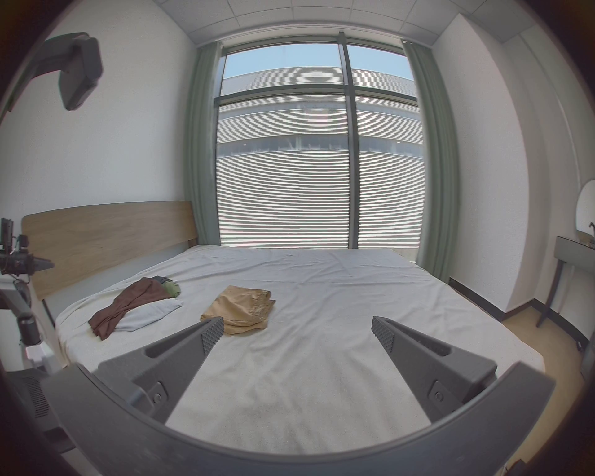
Depth estimate for point (168,211), please. A rough figure will do. I'd estimate 1.2 m.
From where this photo was taken, how far away is point (205,210)? A rough figure will do. It's about 1.5 m away.
How far is point (229,108) from point (205,210)? A rough figure will do. Around 1.2 m, point to point.
how far away is point (351,133) from the camera in this shot
A rough figure will do. The camera is 1.3 m from point (351,133).
